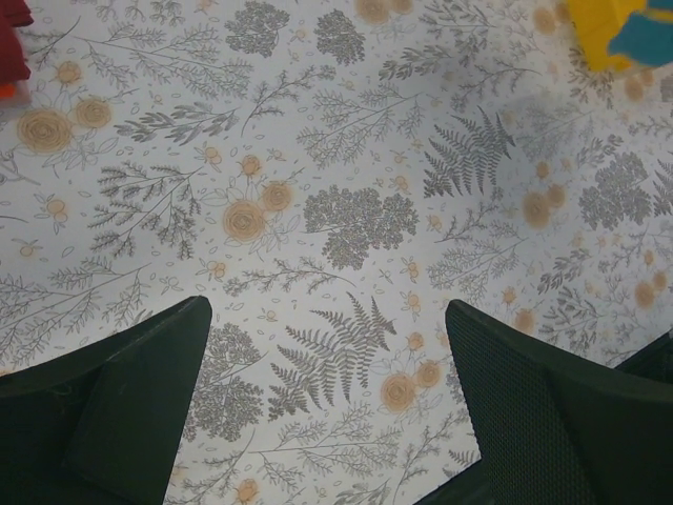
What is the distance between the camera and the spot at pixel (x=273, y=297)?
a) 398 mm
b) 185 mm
a
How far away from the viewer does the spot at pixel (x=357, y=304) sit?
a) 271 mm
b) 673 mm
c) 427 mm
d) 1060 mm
c
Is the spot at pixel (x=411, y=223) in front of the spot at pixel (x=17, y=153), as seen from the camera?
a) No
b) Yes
a
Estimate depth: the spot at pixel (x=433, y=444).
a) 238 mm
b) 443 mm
b
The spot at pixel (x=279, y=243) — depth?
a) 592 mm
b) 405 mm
b
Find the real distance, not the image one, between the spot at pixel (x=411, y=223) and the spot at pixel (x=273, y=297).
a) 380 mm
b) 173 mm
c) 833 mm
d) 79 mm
b
